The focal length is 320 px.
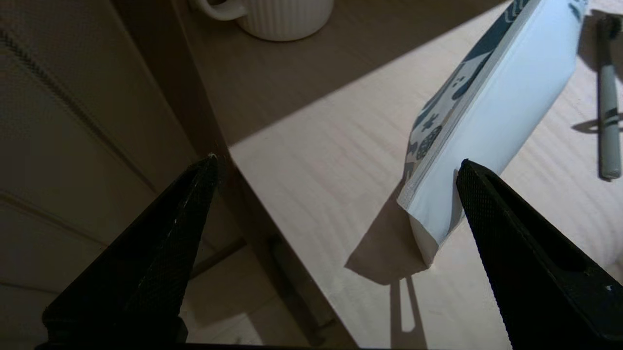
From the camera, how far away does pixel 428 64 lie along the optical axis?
0.852 ft

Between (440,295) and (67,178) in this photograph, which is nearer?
(440,295)

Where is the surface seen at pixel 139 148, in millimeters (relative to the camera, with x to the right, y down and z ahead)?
(-245, -48, 445)

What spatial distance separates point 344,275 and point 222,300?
911mm

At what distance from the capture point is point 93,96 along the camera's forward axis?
336mm

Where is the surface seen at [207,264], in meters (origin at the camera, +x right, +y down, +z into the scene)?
(-0.326, 0.257, 0.980)

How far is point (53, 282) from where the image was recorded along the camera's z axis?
561mm

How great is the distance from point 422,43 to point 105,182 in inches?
17.66

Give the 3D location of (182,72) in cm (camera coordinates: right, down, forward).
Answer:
(-5.2, -4.4, 12.6)

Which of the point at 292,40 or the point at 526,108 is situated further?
the point at 292,40

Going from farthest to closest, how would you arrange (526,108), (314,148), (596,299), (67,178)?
(67,178), (314,148), (526,108), (596,299)

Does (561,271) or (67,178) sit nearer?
(561,271)

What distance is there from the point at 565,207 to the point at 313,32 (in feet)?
0.740

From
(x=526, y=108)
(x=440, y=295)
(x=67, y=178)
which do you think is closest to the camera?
(x=526, y=108)

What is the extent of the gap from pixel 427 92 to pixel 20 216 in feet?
1.653

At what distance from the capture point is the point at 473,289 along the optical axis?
182mm

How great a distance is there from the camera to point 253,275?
1.024 m

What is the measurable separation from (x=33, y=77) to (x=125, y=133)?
0.130m

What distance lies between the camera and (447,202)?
0.458 feet

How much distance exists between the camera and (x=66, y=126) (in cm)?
34.5

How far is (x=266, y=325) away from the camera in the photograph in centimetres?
96.3

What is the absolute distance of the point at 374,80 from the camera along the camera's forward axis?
0.247 metres

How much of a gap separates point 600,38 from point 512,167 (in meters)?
0.173
